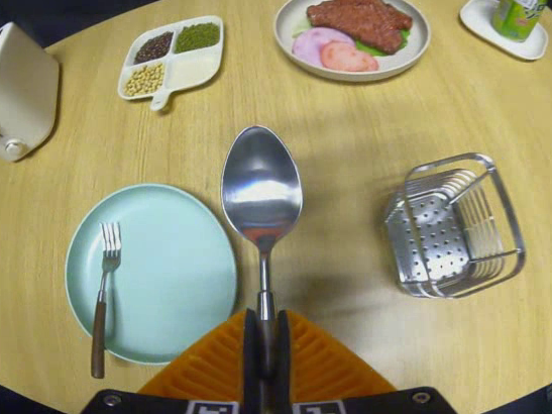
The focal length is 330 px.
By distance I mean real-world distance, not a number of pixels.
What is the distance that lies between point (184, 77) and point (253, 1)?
0.217 m

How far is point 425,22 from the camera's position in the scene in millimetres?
331

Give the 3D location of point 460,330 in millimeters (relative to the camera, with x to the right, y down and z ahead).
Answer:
(174, 138, 258)

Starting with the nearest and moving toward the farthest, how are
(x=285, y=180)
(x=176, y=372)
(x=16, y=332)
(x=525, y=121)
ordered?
(x=176, y=372) < (x=285, y=180) < (x=525, y=121) < (x=16, y=332)

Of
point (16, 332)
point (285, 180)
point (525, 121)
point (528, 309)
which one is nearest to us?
point (285, 180)

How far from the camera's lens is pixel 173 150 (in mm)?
378

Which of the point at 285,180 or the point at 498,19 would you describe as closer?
the point at 285,180

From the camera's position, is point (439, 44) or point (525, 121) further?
point (439, 44)

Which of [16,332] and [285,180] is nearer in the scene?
[285,180]

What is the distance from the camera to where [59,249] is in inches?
14.45

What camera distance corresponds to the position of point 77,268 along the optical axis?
0.325m

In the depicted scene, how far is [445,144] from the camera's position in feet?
1.037

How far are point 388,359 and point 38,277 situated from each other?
440 millimetres

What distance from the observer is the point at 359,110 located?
0.346 meters

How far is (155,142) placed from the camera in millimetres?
387

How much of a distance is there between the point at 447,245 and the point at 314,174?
15.6 centimetres

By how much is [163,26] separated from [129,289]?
45.5 centimetres

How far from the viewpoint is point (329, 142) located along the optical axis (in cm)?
34.2

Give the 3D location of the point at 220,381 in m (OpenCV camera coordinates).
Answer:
(-0.017, 0.063, 0.089)

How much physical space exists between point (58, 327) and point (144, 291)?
0.164m

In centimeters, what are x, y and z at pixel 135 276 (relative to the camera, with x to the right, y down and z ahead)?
(-15.0, 8.8, 32.9)

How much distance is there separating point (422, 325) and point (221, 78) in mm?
402

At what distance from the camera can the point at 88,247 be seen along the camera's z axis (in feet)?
1.108
